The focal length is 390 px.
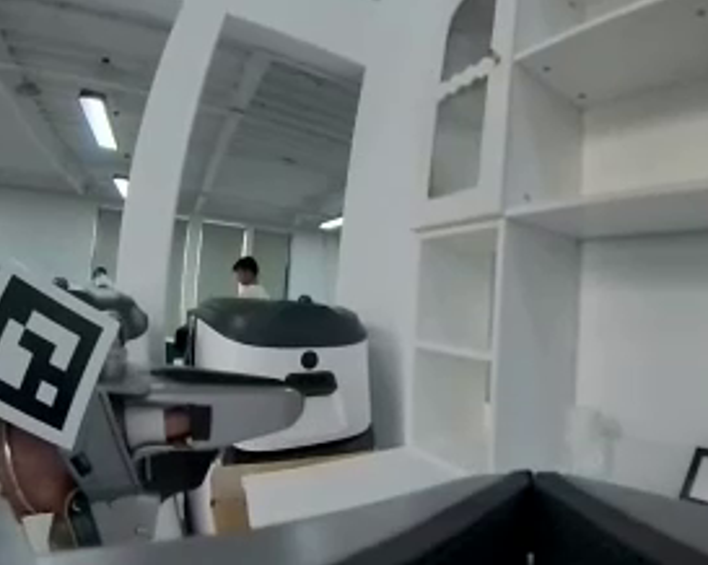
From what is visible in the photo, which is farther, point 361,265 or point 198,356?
point 361,265

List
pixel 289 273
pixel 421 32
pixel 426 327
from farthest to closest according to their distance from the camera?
pixel 289 273, pixel 421 32, pixel 426 327

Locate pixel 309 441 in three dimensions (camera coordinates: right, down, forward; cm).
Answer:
(-15.1, 46.6, 119.3)

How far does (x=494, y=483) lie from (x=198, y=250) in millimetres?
7447

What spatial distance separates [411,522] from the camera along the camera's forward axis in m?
0.085

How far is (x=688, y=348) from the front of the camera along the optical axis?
49.7 centimetres

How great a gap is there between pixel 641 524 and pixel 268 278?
7.064 m

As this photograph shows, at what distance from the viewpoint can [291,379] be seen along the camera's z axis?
3.832ft

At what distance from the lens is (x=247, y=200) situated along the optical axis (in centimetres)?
590.3

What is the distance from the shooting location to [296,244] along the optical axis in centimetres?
682.2

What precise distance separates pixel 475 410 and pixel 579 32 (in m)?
0.883

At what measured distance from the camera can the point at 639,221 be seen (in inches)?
20.07

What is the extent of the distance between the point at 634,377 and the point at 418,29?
167.4 centimetres

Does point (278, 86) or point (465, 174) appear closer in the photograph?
point (465, 174)

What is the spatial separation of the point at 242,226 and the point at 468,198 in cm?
679.3

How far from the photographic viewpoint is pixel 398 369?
1.432m

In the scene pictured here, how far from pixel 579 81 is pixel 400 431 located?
1254 millimetres

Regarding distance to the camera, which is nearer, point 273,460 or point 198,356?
point 273,460

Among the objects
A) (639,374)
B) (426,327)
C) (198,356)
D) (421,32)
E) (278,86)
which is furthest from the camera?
(278,86)

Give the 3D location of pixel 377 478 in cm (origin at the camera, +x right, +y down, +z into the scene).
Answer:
(2.3, 37.4, 73.7)

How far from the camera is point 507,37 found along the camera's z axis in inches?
26.13

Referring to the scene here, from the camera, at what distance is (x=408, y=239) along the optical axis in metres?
1.424

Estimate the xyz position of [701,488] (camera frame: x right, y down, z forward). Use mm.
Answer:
(505, 348, 401)
